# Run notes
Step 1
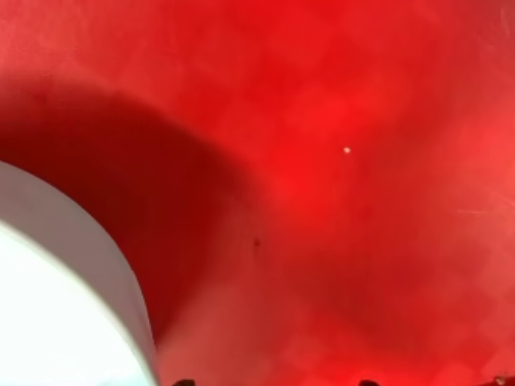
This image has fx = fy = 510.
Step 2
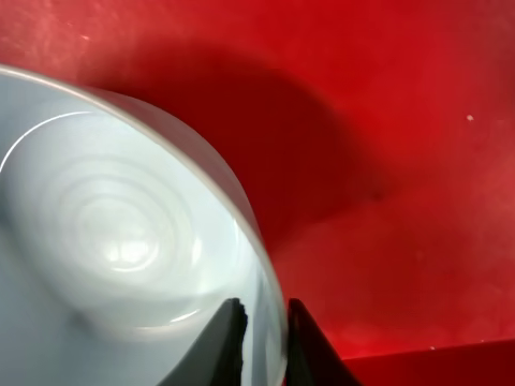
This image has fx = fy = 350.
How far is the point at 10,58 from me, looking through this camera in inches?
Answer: 4.0
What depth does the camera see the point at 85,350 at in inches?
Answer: 5.6
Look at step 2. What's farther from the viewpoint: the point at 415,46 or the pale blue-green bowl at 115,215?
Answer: pale blue-green bowl at 115,215
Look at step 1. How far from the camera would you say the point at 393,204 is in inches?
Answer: 5.3
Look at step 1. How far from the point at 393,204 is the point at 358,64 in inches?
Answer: 1.5
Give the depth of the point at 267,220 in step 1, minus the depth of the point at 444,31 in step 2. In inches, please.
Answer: 1.7
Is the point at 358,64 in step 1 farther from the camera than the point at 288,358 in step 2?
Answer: Yes.
